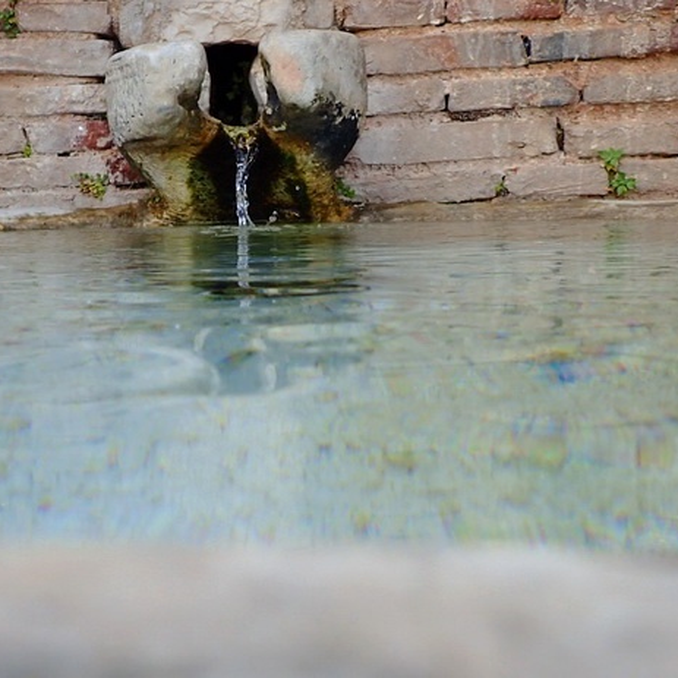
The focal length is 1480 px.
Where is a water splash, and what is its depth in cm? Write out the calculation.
Position in the image: (243, 164)
Edge pixels: (242, 126), (243, 226)
Span in pixels = sqrt((243 - 242)**2 + (226 - 126)**2) = 100 px
Physical span ~ 12.3 cm
Distance from the camera = focal length * physical span / span in pixels = 1480 * 12.3 / 100 = 182.0 cm
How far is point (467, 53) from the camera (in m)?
1.98
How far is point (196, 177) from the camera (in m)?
1.87
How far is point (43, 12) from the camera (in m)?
2.01
